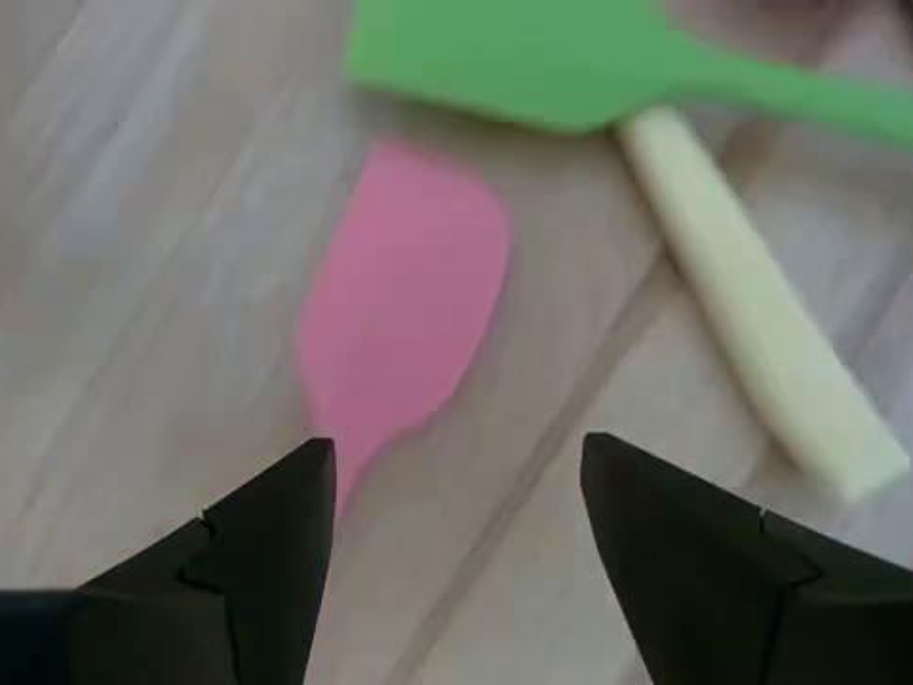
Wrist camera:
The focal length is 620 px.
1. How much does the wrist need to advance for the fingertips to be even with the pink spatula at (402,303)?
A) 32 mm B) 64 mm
A
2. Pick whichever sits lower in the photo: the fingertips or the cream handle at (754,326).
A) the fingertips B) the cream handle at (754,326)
A
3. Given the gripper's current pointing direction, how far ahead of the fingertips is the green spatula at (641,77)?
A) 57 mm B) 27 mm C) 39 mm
C
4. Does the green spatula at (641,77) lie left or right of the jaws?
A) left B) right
B
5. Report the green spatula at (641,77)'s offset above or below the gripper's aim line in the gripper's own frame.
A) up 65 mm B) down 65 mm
A
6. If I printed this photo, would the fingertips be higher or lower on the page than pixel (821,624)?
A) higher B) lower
A
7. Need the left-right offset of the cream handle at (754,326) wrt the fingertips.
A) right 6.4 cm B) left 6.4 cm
A
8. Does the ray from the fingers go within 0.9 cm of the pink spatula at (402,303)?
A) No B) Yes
A
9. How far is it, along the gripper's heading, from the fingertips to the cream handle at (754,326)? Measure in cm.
2.5 cm.
